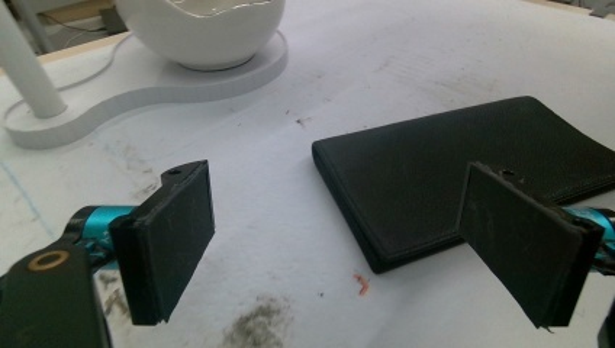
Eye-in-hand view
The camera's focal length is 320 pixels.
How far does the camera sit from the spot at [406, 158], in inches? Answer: 7.9
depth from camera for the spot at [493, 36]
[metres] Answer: 0.391
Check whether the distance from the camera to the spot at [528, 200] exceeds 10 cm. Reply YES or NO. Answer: NO
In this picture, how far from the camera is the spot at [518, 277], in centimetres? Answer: 7.8
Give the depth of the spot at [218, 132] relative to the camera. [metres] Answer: 0.240
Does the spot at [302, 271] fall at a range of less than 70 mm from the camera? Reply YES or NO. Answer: NO
